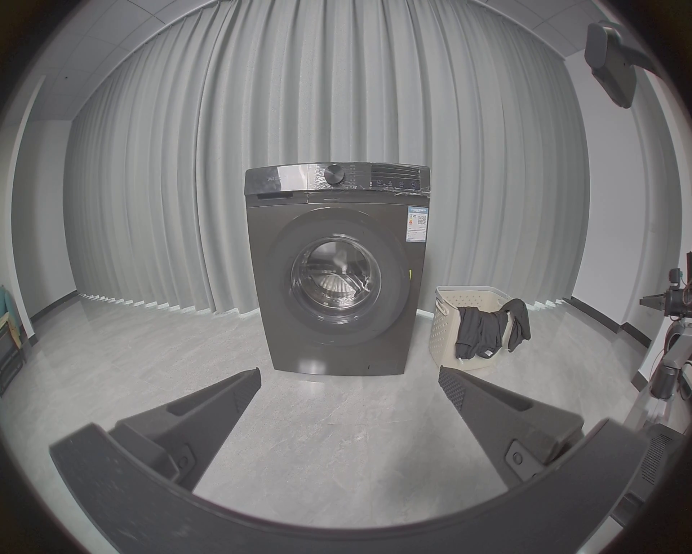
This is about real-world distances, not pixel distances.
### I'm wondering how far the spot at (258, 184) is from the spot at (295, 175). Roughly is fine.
12 centimetres

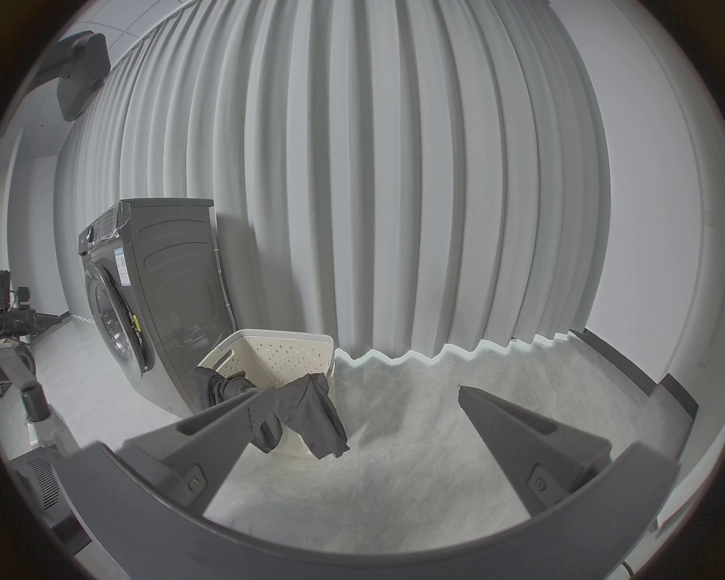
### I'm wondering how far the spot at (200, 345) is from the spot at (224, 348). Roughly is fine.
17 centimetres

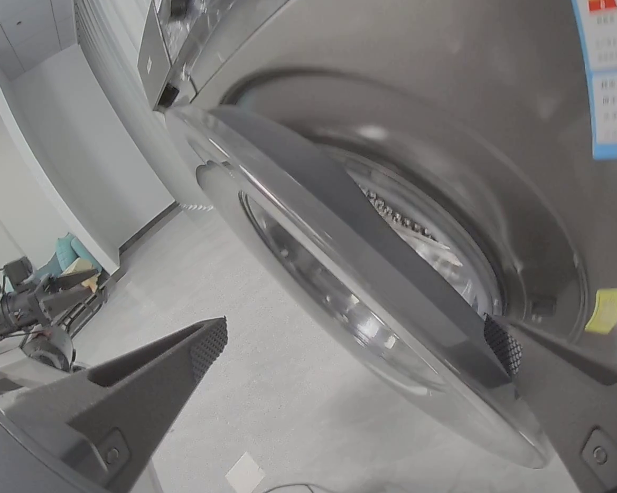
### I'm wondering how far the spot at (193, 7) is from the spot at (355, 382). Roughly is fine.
81 centimetres

